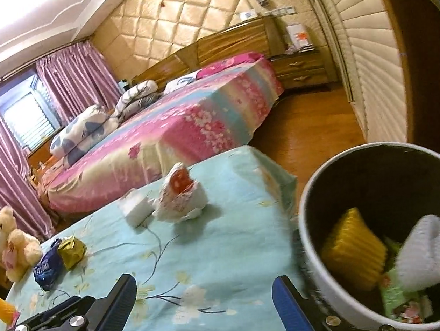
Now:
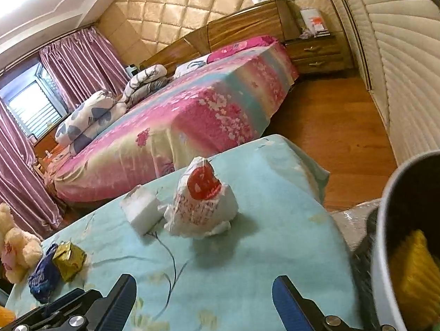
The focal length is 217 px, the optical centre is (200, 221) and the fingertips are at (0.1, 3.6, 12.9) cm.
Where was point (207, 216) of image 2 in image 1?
[183, 204]
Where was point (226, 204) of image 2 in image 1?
[198, 196]
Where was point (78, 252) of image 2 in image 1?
[79, 245]
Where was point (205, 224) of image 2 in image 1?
[182, 211]
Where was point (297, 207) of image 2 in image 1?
[251, 197]
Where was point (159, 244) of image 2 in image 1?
[148, 232]
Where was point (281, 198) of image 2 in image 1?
[240, 192]
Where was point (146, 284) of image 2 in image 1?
[138, 261]
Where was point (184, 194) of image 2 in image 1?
[166, 189]
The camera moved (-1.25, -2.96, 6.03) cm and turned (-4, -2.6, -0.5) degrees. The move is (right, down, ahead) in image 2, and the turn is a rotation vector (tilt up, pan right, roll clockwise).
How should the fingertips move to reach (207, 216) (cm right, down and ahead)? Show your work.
Same point in image 1: (183, 204)
Lens distortion: small
With the camera's turn undone = (183, 204) rotated by (4, 2.6, 0.5) degrees = (193, 189)
Shift in y = 189 - 216 = -27 px
Pixels from centre = 189 - 221 = -32 px
Depth = (focal length × move down - pixels from centre × move ahead) / shift = (217 × (-2.96) - (-32) × 6.03) / (-27) = (-642.32 - (-192.96)) / (-27) = -449.36 / (-27) = 16.6 cm
Right of the camera = (x - centre x) × depth / focal length = (207 - 200) × 16.6 / 217 = 0.5 cm
Down from the camera = (y - centre y) × depth / focal length = (216 - 221) × 16.6 / 217 = -0.4 cm
From the fingertips = (right, down, depth) - fingertips = (0.5, -0.4, 16.6) - (0.1, 3.6, 12.9) = (0.4, -4.0, 3.7) cm
Would the fingertips close on that exact spot? no
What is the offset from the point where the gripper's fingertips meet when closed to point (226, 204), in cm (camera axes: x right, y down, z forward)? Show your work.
Same point in image 1: (198, 196)
Lens distortion: small
With the camera's turn undone = (198, 196) rotated by (4, 2.6, 0.5) degrees = (208, 181)
Shift in y = 181 - 204 = -23 px
Pixels from centre = 181 - 221 = -40 px
Depth = (focal length × move down - pixels from centre × move ahead) / shift = (217 × (-2.96) - (-40) × 6.03) / (-23) = (-642.32 - (-241.2)) / (-23) = -401.12 / (-23) = 17.4 cm
Right of the camera = (x - centre x) × depth / focal length = (226 - 200) × 17.4 / 217 = 2.1 cm
Down from the camera = (y - centre y) × depth / focal length = (204 - 221) × 17.4 / 217 = -1.4 cm
From the fingertips = (right, down, depth) - fingertips = (2.1, -1.4, 17.4) - (0.1, 3.6, 12.9) = (2.0, -5.0, 4.5) cm
Would the fingertips close on that exact spot? no
